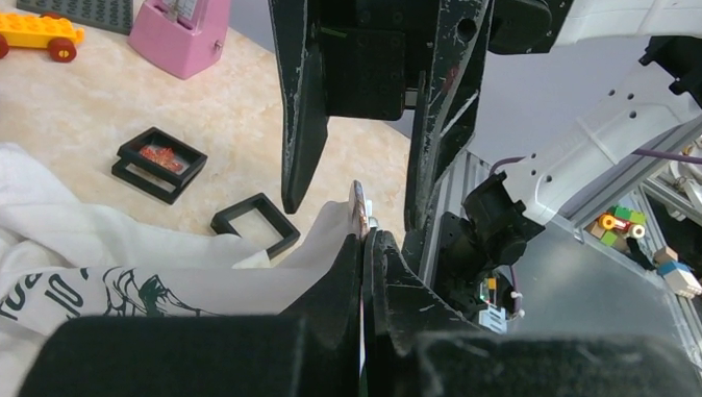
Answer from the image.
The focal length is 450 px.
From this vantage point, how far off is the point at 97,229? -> around 0.402 m
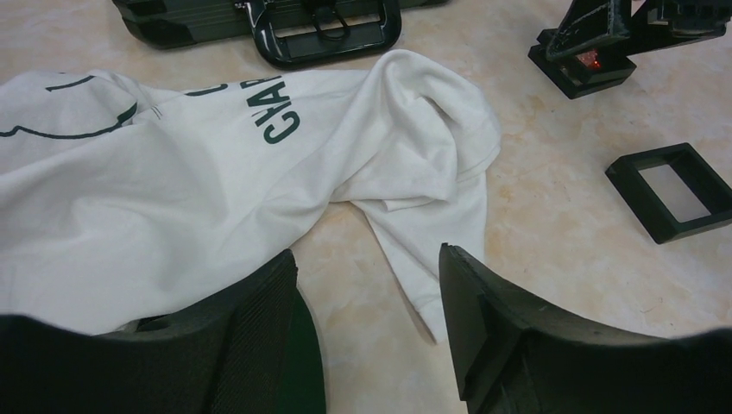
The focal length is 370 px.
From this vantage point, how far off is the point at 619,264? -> around 0.259 m
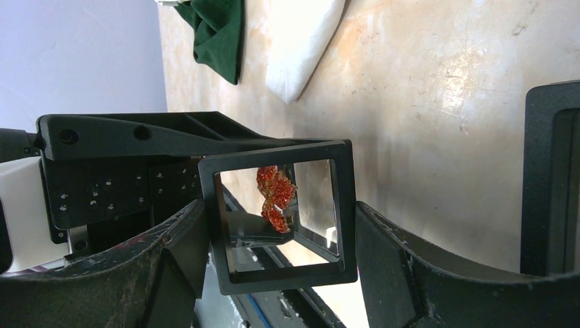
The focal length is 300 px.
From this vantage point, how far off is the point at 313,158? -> around 0.134 m
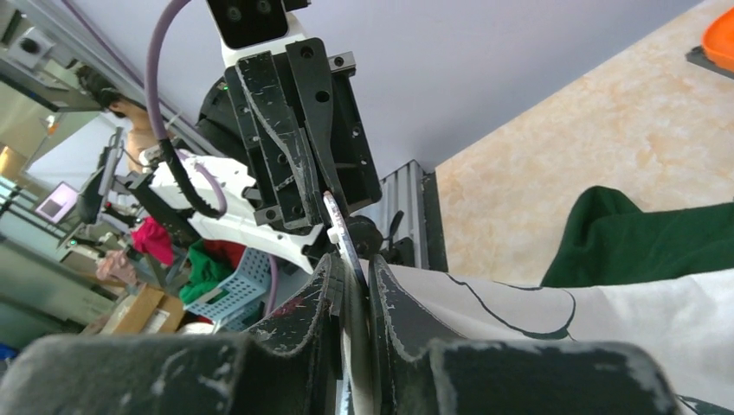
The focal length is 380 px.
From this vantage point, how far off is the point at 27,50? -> around 0.608 m
